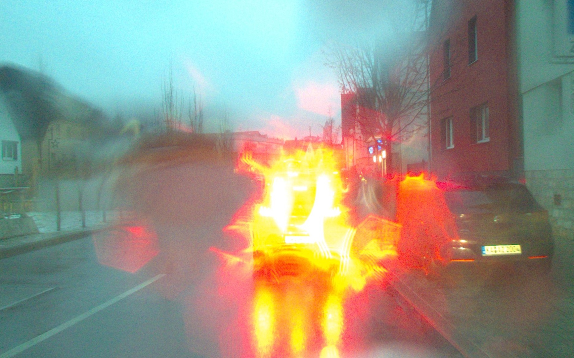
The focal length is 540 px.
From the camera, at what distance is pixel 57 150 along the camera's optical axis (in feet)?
167

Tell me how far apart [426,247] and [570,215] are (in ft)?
17.0

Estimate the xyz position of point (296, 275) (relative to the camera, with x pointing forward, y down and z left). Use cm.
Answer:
(926, 157, -17)

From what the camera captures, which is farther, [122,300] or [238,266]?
[238,266]

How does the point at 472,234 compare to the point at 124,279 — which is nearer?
the point at 472,234

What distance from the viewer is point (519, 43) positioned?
6.12 metres

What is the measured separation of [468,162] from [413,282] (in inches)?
458

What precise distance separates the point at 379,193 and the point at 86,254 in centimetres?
2493

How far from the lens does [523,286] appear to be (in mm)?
7168

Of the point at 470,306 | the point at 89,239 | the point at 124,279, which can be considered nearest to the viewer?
the point at 470,306

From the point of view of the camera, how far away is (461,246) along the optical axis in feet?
23.8

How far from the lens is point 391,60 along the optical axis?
1362 cm

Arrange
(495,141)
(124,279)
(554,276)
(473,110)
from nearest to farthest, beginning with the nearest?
(554,276) < (124,279) < (495,141) < (473,110)

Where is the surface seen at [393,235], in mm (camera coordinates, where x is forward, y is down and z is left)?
(13042, 1300, -2576)

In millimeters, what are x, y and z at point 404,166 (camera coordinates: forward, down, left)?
(28730, -643, -6264)

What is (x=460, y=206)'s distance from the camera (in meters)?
7.39

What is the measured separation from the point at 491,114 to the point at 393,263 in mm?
8459

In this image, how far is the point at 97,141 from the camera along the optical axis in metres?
63.8

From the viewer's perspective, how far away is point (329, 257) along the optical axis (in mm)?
9384

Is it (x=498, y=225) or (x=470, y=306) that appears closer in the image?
(x=470, y=306)

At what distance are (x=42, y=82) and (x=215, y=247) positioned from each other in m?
15.9

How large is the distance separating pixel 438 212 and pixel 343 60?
637cm

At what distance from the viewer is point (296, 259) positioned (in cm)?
931
